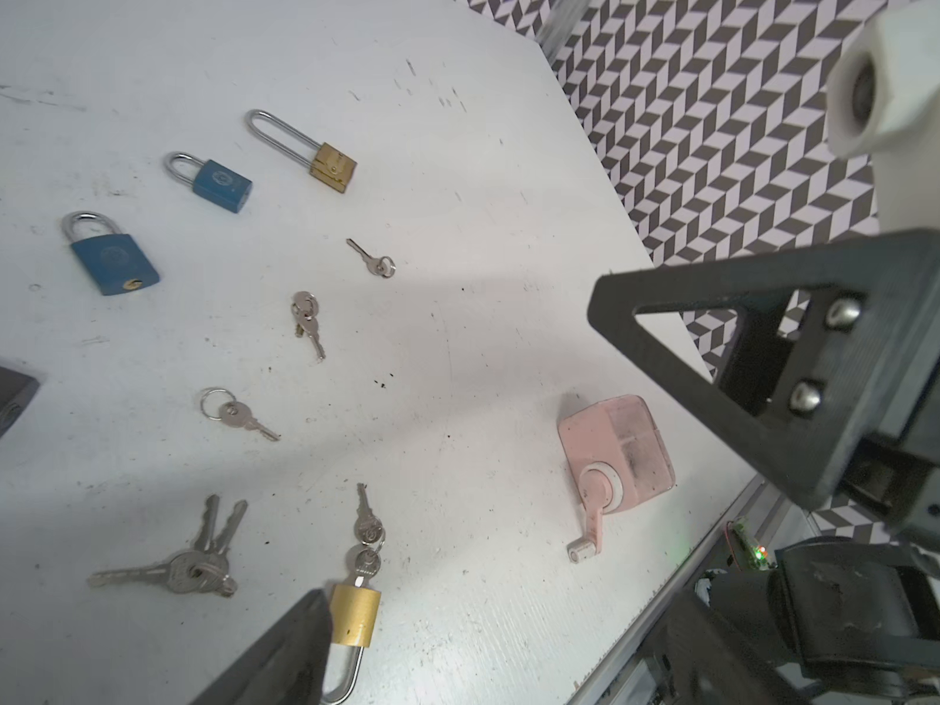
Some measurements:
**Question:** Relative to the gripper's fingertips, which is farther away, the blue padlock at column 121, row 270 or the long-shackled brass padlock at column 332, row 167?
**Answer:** The long-shackled brass padlock.

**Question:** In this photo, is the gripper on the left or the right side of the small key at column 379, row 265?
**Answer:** Right.

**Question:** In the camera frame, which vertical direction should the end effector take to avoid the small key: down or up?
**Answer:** Down.

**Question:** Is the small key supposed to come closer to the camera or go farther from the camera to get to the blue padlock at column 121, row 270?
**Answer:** Closer.

